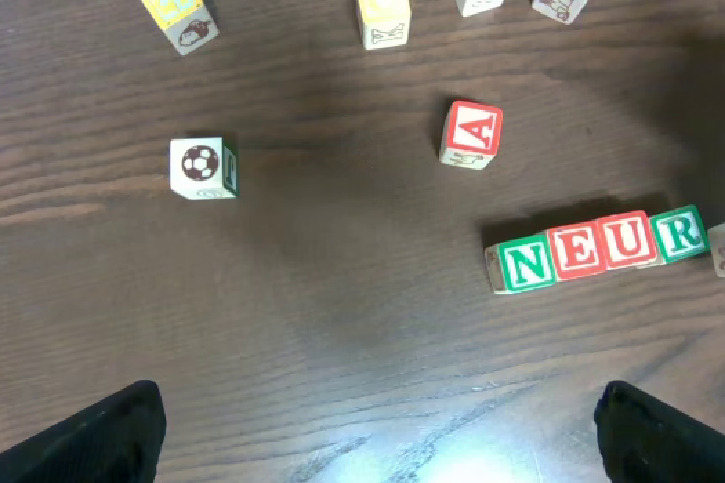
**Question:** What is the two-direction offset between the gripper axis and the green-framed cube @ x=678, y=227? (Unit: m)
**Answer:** right by 0.174, then down by 0.028

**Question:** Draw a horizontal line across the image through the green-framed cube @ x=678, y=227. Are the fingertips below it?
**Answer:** yes

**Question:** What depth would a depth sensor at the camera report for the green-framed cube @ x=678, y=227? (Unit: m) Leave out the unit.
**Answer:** 0.256

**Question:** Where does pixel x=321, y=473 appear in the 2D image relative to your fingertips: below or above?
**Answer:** below

